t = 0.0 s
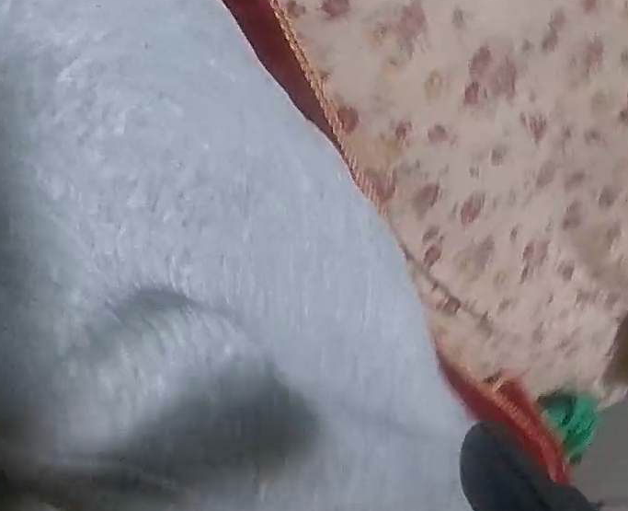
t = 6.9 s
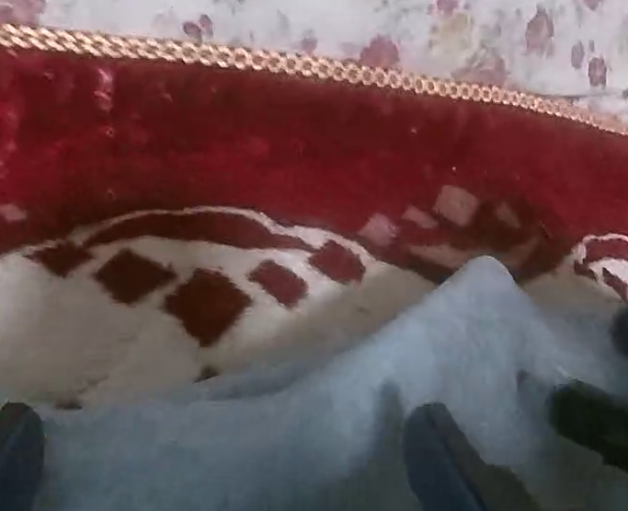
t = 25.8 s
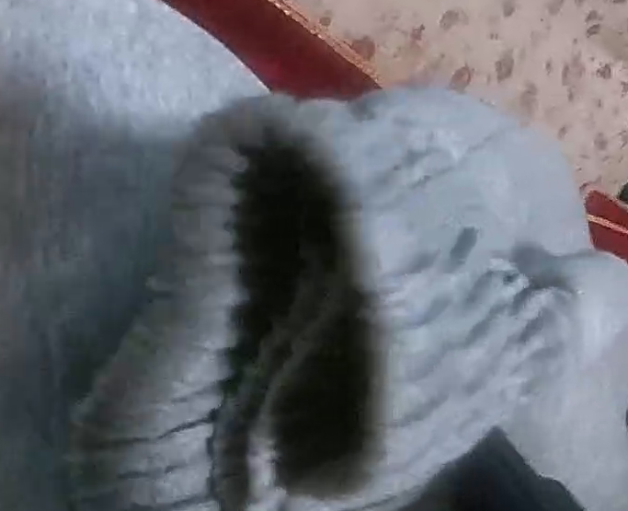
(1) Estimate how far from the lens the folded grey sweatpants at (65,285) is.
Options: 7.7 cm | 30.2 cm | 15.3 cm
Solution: 7.7 cm
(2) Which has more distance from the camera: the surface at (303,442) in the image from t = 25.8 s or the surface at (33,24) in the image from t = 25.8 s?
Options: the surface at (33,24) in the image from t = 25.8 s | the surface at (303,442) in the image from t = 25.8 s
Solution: the surface at (33,24) in the image from t = 25.8 s
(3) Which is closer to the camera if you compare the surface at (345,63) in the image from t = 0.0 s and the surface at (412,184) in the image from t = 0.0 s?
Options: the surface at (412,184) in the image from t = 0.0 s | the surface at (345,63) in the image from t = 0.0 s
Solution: the surface at (345,63) in the image from t = 0.0 s
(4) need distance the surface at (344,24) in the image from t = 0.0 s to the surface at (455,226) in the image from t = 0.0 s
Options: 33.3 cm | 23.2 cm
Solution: 23.2 cm
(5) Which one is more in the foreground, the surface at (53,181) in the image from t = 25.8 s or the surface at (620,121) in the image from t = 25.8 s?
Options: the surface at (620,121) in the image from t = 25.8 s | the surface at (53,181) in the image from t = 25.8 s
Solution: the surface at (53,181) in the image from t = 25.8 s
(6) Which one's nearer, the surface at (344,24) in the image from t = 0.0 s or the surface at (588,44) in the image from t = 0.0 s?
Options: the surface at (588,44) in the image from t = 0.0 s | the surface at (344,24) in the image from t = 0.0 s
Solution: the surface at (344,24) in the image from t = 0.0 s
